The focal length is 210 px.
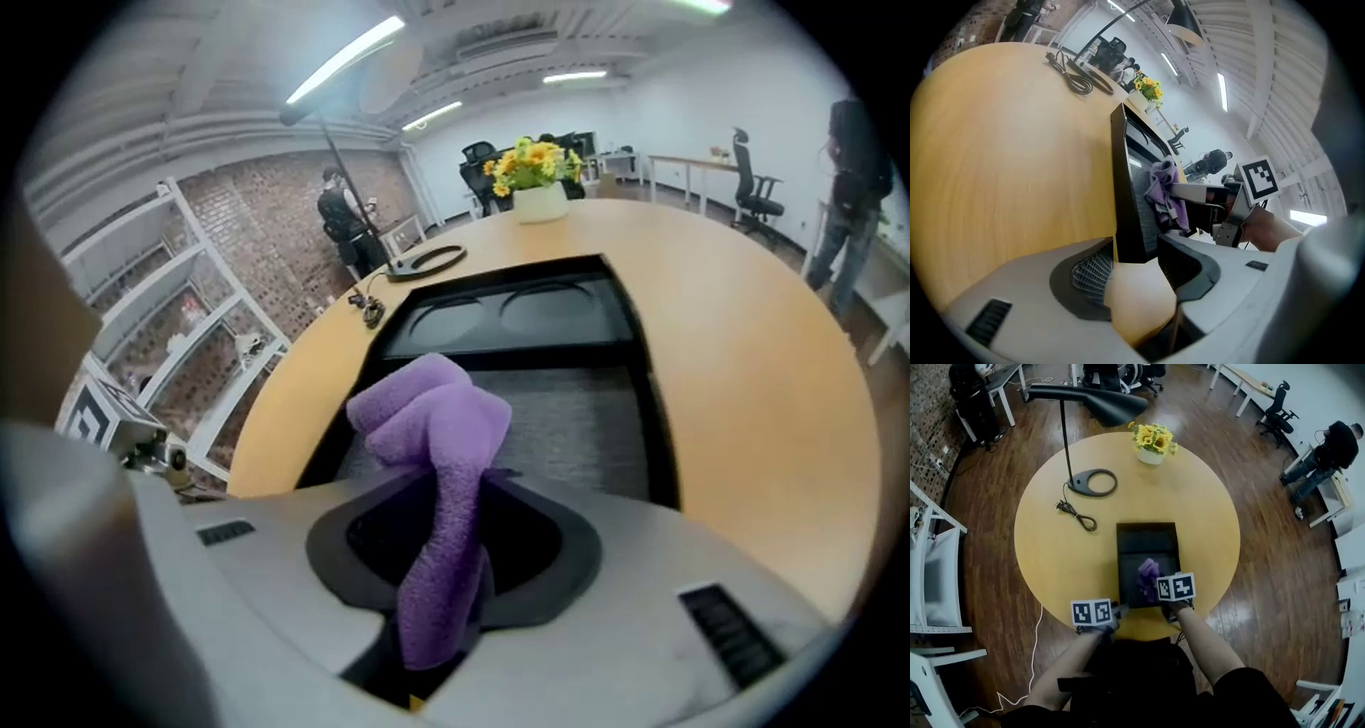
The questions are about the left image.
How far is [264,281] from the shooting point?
1.59 m

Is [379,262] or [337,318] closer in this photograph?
[337,318]

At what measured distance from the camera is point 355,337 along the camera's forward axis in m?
0.33

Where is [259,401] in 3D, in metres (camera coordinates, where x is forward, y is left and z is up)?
(0.322, 0.379, -0.082)

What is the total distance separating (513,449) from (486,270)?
0.28 m

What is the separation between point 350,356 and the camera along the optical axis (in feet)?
0.94

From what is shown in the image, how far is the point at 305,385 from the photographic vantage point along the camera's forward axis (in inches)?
11.02

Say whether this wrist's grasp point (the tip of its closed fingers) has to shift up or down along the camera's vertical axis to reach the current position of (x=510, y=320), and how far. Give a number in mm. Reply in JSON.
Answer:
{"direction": "up", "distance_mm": 85}

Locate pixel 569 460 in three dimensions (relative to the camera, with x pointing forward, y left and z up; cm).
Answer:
(10.0, -6.0, -5.3)

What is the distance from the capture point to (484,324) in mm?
182

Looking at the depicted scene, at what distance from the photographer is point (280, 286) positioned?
1744mm

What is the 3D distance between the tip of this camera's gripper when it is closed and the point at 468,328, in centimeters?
11.7

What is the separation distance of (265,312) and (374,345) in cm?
228.1

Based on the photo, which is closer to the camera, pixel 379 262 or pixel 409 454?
pixel 409 454

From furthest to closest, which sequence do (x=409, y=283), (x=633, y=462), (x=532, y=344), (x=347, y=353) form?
(x=409, y=283) > (x=347, y=353) > (x=532, y=344) > (x=633, y=462)

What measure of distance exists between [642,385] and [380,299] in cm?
42.8

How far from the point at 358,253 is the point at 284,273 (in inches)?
32.72

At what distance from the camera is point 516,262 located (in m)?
0.31

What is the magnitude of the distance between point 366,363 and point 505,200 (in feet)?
6.76

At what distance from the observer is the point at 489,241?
0.42m

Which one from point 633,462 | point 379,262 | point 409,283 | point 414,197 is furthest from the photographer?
point 414,197

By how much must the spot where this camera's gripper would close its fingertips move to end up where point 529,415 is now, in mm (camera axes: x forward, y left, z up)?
(20, -52, 18)

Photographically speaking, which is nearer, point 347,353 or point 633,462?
point 633,462

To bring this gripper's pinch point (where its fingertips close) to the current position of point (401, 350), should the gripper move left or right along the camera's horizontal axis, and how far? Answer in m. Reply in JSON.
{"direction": "left", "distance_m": 0.045}

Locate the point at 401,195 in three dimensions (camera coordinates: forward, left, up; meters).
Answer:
(3.836, 1.163, 3.497)

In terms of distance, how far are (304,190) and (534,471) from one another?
133.53 inches

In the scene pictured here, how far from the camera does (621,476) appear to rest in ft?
0.27
